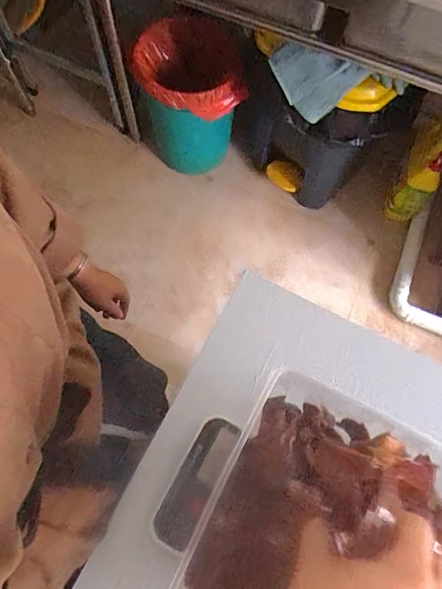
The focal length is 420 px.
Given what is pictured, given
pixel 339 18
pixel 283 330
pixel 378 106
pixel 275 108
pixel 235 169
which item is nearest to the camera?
pixel 283 330

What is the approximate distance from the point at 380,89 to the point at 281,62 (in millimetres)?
234

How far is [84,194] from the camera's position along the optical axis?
4.763 feet

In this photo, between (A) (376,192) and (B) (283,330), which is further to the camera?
(A) (376,192)

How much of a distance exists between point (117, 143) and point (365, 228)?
3.029ft

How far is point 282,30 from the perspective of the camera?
0.906 meters

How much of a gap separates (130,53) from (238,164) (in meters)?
0.481

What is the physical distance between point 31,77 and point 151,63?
1.767 feet

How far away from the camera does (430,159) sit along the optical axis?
110.9cm

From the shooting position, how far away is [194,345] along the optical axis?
1.247 metres

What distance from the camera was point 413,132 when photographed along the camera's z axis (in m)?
1.040

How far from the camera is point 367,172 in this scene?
121.1cm

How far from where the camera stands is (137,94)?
1.279 metres

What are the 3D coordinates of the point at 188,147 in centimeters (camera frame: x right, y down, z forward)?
(-10.8, -48.2, 137.3)

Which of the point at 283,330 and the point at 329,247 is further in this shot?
the point at 329,247

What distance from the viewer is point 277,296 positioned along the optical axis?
20.05 inches

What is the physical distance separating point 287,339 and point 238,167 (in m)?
1.070

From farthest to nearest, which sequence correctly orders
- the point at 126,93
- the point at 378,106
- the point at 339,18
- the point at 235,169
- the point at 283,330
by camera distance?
the point at 235,169 > the point at 126,93 > the point at 378,106 > the point at 339,18 > the point at 283,330

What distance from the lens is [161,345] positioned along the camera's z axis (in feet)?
4.107

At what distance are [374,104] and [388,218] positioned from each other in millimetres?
490

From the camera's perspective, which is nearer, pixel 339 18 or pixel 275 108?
pixel 339 18

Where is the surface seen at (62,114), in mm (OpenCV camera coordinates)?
(-568, -648, 1502)

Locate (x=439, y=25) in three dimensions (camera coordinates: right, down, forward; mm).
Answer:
(388, -479, 744)
